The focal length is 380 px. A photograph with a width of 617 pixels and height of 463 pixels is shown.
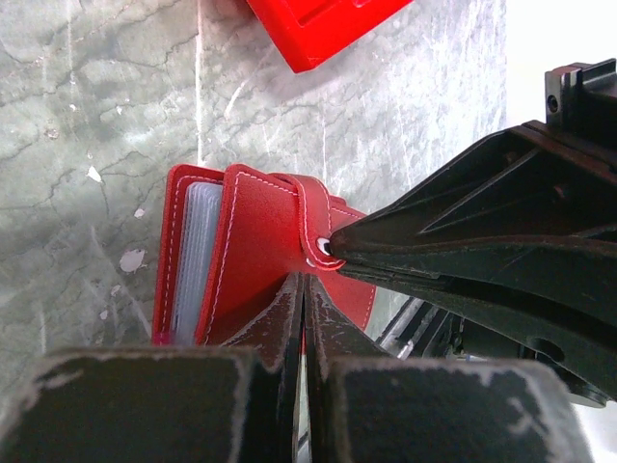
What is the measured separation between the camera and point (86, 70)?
0.346 feet

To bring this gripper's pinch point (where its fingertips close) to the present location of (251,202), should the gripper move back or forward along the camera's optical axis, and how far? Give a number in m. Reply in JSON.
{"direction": "back", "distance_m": 0.022}

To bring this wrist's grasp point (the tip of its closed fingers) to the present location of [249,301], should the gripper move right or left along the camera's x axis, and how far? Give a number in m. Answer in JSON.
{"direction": "left", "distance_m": 0.022}

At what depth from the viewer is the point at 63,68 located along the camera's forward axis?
3.98 inches

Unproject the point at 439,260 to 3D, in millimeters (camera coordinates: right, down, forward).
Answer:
(41, 8, 116)

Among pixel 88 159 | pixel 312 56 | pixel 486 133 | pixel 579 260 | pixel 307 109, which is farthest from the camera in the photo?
pixel 486 133

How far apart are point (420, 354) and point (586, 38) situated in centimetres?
42.6

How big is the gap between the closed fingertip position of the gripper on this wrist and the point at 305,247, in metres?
0.014

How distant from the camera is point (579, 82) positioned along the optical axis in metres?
0.115

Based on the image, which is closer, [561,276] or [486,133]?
[561,276]

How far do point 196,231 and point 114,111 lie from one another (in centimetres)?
4.4

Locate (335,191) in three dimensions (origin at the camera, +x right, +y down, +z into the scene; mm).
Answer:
(15, -23, 205)

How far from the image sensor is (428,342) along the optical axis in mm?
318

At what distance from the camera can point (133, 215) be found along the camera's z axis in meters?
0.120

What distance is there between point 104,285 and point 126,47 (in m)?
0.073

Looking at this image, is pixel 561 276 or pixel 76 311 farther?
pixel 76 311

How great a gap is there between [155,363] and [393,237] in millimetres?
113

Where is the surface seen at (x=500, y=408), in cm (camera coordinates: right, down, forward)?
(1.6, 1.4, 3.0)

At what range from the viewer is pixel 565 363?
0.104 meters

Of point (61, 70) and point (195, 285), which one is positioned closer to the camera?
point (61, 70)

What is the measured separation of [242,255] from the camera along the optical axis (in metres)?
0.127

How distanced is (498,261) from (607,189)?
31 mm

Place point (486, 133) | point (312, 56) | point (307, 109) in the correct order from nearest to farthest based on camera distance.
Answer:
point (312, 56) < point (307, 109) < point (486, 133)

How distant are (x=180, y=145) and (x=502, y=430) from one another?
0.415 ft

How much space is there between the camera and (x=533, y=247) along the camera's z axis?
0.298 ft

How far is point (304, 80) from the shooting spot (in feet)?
0.582

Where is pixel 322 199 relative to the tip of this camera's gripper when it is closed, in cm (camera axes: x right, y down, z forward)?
(0.5, -3.3, 1.1)
